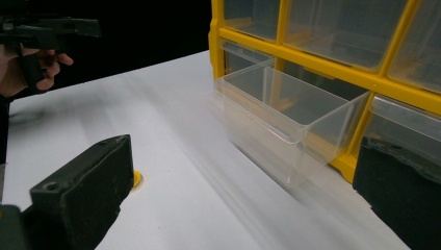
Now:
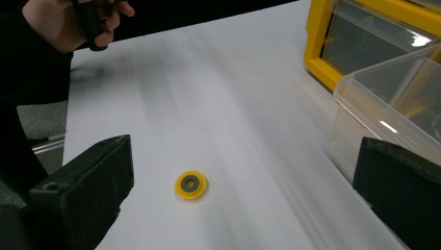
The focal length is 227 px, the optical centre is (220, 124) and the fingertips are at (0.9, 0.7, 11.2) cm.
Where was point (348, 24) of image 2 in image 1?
[235, 56]
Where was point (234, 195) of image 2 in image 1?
[164, 181]
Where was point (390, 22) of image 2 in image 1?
[251, 50]
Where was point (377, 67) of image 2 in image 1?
[238, 72]
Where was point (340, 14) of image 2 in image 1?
[226, 49]
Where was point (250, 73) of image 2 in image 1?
[176, 100]
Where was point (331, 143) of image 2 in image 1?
[230, 131]
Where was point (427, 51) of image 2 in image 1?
[268, 62]
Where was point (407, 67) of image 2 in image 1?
[260, 74]
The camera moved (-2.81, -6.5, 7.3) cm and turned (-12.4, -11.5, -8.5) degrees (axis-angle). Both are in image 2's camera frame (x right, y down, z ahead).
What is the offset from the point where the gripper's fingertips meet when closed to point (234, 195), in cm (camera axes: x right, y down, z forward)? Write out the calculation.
In image 1: (164, 181)
Lens distortion: small
Corrected for the turn = (164, 181) rotated by (12.4, 11.5, 8.5) degrees = (208, 125)
Shift in y = 125 - 195 = -70 px
Pixels from centre = 125 - 124 = 1 px
Depth = (focal length * move down - pixels from centre * move ahead) / shift = (227 * (-6.5) - 1 * 7.3) / (-70) = (-1475.5 - 7.3) / (-70) = -1482.8 / (-70) = 21.2 cm
Right of the camera = (x - centre x) * depth / focal length = (234 - 220) * 21.2 / 227 = 1.3 cm
Down from the camera = (y - centre y) * depth / focal length = (195 - 124) * 21.2 / 227 = 6.6 cm
From the fingertips = (right, down, depth) - fingertips = (1.3, 6.6, 21.2) - (0.9, 0.7, 11.2) = (0.4, 5.9, 10.0) cm
If I closed now, would that point be between the fingertips? no
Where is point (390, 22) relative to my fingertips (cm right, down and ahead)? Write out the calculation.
In image 1: (251, 50)
Lens distortion: small
Corrected for the turn = (251, 50) rotated by (12.4, 11.5, 8.5) degrees = (322, -6)
Shift in x = 322 - 390 = -68 px
Pixels from centre = 322 - 220 = 102 px
Depth = (focal length * move right - pixels from centre * move ahead) / shift = (227 * (-2.81) - 102 * 7.3) / (-68) = (-637.87 - 744.6) / (-68) = -1382.47 / (-68) = 20.3 cm
Right of the camera ≈ 15.4 cm
Down from the camera ≈ -9.3 cm
From the fingertips = (right, down, depth) - fingertips = (15.4, -9.3, 20.3) - (0.9, 0.7, 11.2) = (14.5, -10.0, 9.1) cm
If I closed now, would that point be between the fingertips? no
